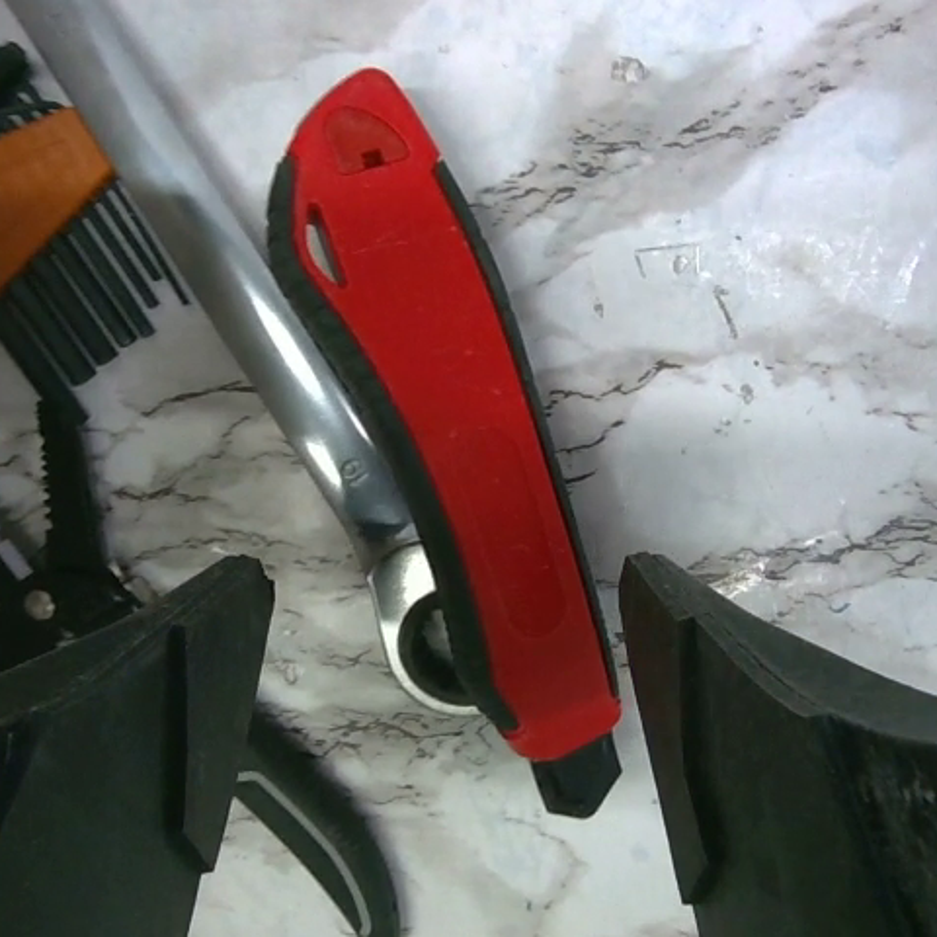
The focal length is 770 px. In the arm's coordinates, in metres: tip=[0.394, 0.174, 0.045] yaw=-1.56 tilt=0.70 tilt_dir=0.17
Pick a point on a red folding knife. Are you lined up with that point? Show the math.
Red folding knife: pixel (403, 303)
Where the gripper would land if lowered vertically: (447, 568)
Offset right in the picture ≈ -0.007 m
Offset up in the picture ≈ 0.051 m
Picture right, in the arm's axes = (cos(yaw), sin(yaw)) = (cos(-1.56), sin(-1.56)) = (0.011, -1.000)
Picture up, in the arm's axes = (-sin(yaw), cos(yaw)) = (1.000, 0.011)
Move = offset right × picture right + offset up × picture up = -0.007 × (0.011, -1.000) + 0.051 × (1.000, 0.011) = (0.051, 0.008) m
Goal = tip + move = (0.394, 0.174) + (0.051, 0.008) = (0.445, 0.182) m
Distance to move = √(0.051² + 0.008²) = 0.052 m
Lined up (within 0.02 m)? 0.052 ≥ 0.02, so no
